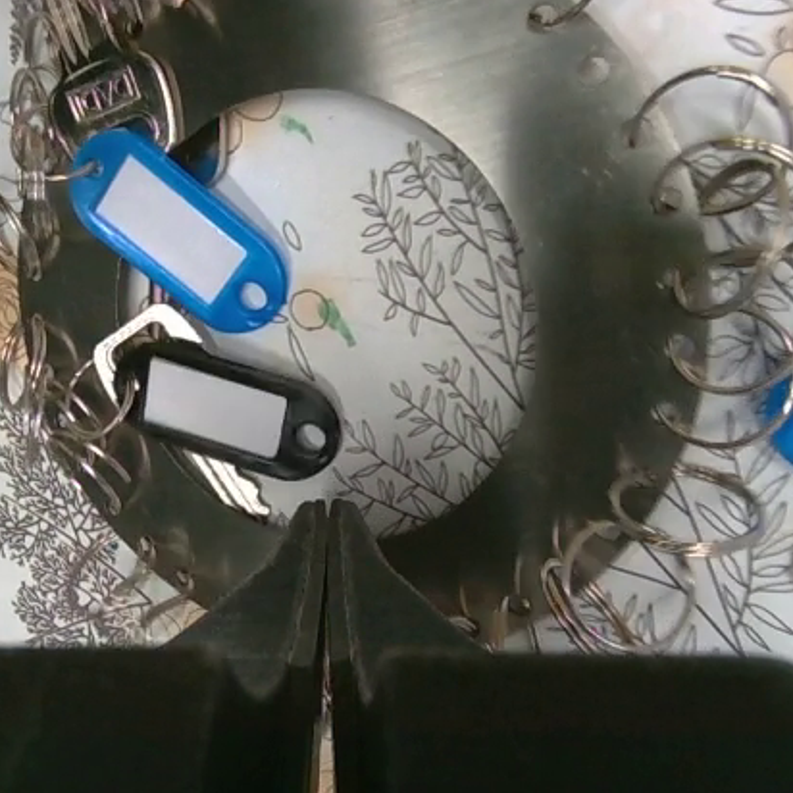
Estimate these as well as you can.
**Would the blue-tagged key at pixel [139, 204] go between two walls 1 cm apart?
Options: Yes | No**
No

